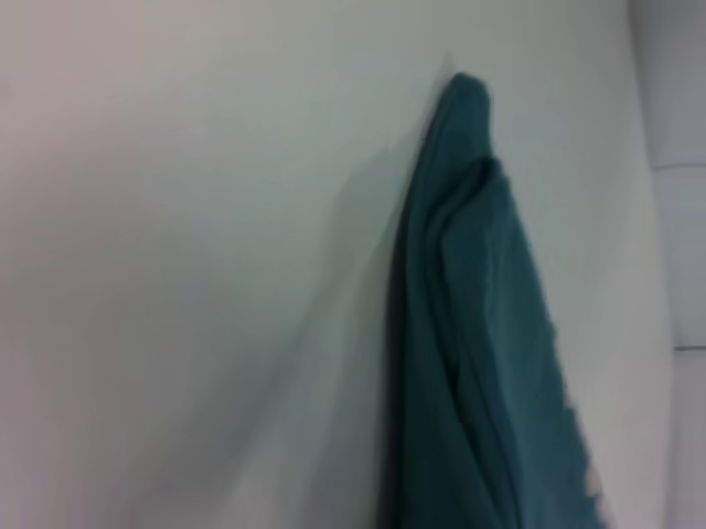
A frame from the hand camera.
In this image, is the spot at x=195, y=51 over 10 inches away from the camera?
no

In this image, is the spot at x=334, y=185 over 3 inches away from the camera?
yes

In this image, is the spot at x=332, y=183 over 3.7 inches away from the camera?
yes

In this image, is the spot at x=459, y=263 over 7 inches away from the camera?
yes

